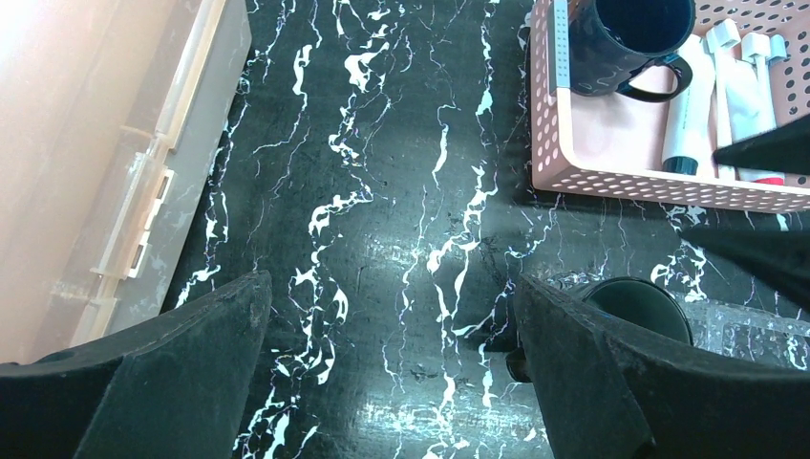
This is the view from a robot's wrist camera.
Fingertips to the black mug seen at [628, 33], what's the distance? 40.1 cm away.
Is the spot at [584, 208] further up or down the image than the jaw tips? In the image, the spot at [584, 208] appears further up.
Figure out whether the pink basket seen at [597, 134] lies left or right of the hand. For the pink basket, it's right.
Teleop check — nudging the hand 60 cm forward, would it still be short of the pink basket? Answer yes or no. no
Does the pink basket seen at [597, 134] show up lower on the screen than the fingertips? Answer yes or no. No.
